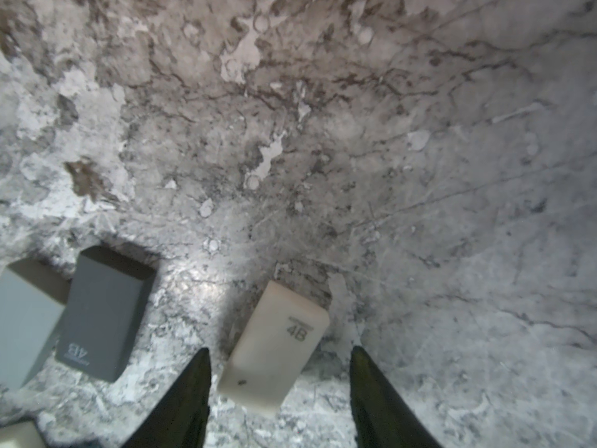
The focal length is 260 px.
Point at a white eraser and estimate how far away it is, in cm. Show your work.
Position in the image: (289, 322)
Endpoints: (243, 405), (302, 297)
Span in pixels = sqrt((302 - 243)^2 + (405 - 297)^2) = 123 px
Real span ≈ 4.6 cm
Depth = focal length * real span / span in pixels = 260 * 4.6 / 123 = 9.7 cm
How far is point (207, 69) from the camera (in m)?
0.09
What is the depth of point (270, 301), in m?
0.09
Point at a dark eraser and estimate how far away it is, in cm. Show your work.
Position in the image: (112, 281)
Endpoints: (83, 371), (120, 255)
Span in pixels = sqrt((120 - 83)^2 + (371 - 255)^2) = 122 px
Real span ≈ 4.5 cm
Depth = focal length * real span / span in pixels = 260 * 4.5 / 122 = 9.6 cm
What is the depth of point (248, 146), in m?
0.09
